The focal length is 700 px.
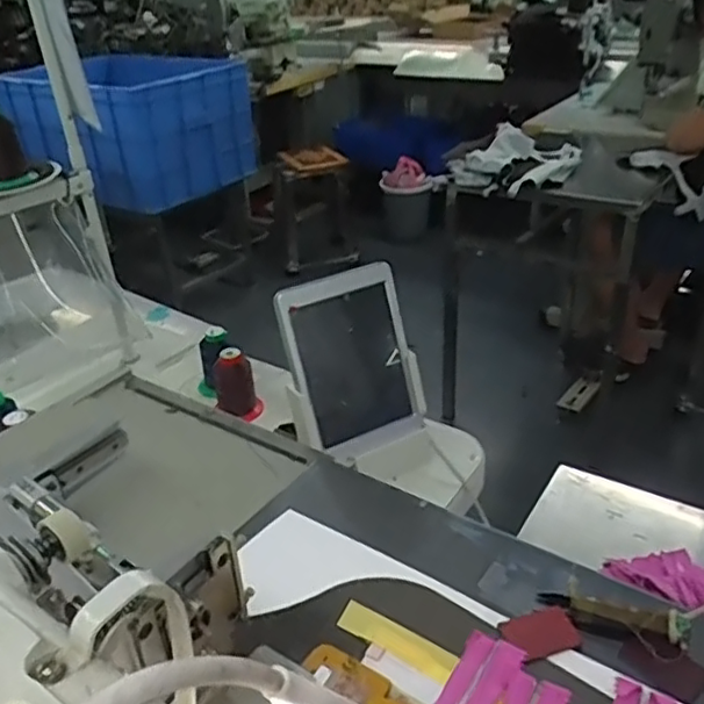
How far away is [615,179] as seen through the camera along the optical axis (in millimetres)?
2039

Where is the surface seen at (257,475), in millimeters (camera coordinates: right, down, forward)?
(-93, 122, 693)

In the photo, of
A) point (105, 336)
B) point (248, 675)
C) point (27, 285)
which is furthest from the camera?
point (105, 336)

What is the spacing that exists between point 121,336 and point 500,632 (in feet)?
2.620

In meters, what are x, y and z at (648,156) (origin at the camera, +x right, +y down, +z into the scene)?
(0.813, -0.536, 1.930)

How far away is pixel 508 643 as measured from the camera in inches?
19.42

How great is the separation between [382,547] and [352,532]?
0.103 feet

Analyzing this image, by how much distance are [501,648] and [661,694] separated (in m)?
0.105

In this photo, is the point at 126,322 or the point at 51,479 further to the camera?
the point at 126,322

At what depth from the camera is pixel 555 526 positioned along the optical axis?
0.972m

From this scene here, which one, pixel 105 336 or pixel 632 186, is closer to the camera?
pixel 105 336

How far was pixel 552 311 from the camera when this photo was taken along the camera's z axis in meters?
2.496

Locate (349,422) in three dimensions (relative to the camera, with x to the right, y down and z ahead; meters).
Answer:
(-0.003, 0.082, 0.824)

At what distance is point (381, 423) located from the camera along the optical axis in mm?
843

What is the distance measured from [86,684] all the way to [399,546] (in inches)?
15.91

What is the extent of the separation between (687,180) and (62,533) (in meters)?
2.001

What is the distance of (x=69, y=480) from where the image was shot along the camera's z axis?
0.618 metres

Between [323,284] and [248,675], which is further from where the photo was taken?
[323,284]

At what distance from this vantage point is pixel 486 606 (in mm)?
528

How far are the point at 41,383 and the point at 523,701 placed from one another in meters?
0.905

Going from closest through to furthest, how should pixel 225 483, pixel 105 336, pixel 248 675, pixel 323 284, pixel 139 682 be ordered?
pixel 139 682, pixel 248 675, pixel 225 483, pixel 323 284, pixel 105 336

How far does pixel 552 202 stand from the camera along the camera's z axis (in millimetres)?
1802

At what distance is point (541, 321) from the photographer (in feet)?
8.185
